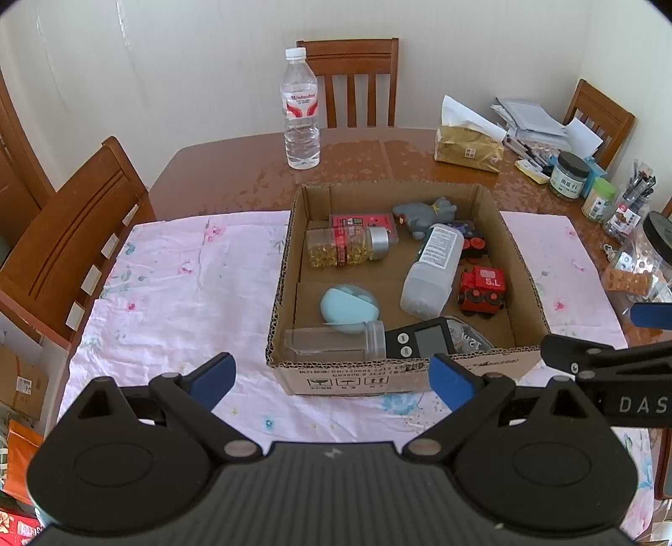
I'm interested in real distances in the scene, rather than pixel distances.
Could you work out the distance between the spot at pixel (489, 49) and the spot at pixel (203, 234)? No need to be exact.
52 inches
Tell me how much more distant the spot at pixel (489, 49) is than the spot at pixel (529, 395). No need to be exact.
33 inches
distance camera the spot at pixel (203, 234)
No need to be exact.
17 inches
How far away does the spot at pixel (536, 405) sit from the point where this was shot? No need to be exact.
3 inches
